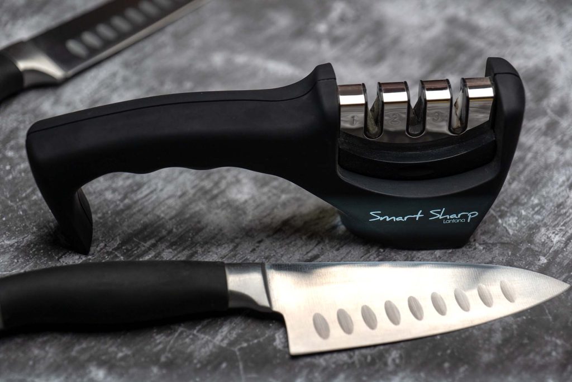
Let me know the depth of the stainless steel blade @ (389,299). [m] A rough figure will do. Number only.

0.41

i need the depth for the point at (433,149)
[m] A rough figure will do. Number only.

0.41

distance from camera to the black knife sharpener @ (304,150)? [m] A rough figure will do. Number only.

0.40

Can you estimate how far the stainless steel blade @ (389,299) is from the black knife sharpener @ (304,150)? [m] A rough figure will do. Number only.

0.07

